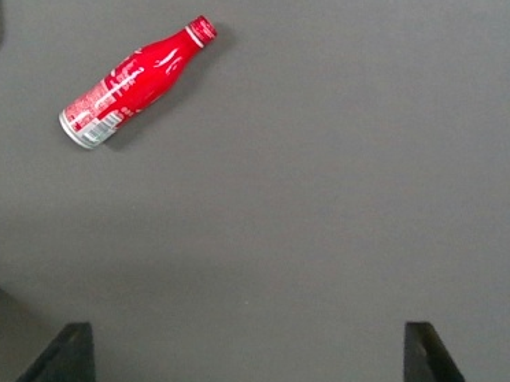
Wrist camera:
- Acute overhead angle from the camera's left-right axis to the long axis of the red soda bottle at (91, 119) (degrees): 37
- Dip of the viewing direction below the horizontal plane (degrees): 76
